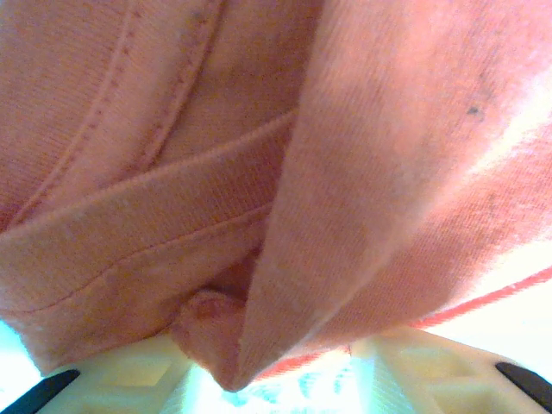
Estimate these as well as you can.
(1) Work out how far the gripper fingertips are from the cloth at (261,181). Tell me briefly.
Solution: The separation between the fingertips and the cloth at (261,181) measures 5.1 centimeters.
